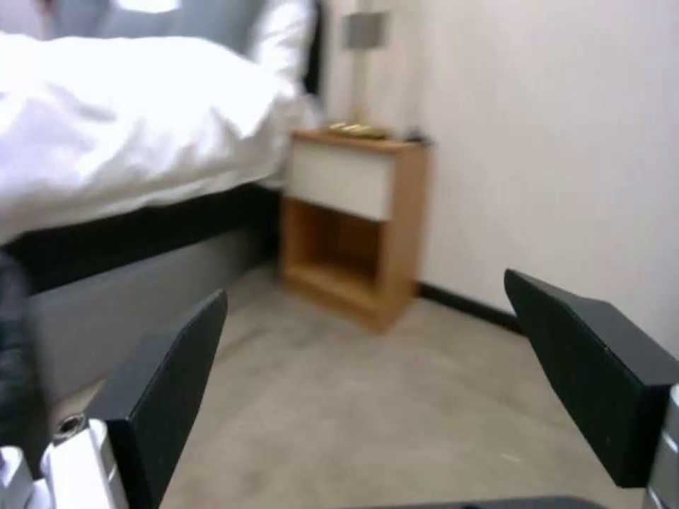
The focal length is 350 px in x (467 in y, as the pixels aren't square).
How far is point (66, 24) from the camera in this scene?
1618mm

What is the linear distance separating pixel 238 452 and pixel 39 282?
47.3cm

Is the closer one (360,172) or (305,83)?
(360,172)

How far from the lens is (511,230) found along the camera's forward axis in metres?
1.12

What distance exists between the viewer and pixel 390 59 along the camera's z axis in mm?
1251

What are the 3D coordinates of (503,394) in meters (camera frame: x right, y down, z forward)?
(0.424, 0.281, 0.899)

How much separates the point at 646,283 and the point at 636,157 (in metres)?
0.27

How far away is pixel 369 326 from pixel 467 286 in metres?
0.39

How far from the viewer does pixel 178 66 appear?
0.88 m

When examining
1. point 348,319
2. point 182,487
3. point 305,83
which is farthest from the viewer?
point 305,83

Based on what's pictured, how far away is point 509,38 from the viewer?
1.04 m

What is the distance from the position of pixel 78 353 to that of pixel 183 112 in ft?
1.56

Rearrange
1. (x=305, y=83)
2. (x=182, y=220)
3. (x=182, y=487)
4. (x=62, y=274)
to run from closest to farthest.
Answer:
(x=182, y=487) < (x=62, y=274) < (x=182, y=220) < (x=305, y=83)

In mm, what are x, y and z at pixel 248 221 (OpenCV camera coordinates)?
(-315, -76, 1203)

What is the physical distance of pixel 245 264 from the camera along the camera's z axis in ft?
4.39

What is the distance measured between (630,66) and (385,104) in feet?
2.33

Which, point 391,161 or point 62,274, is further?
point 391,161

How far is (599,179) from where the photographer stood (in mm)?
977

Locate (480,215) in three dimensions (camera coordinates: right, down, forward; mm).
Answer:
(473, -90, 1169)

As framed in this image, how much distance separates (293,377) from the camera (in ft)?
2.91

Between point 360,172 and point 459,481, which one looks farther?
point 360,172

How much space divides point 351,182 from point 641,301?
85.7cm

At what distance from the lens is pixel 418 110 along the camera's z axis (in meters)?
1.23
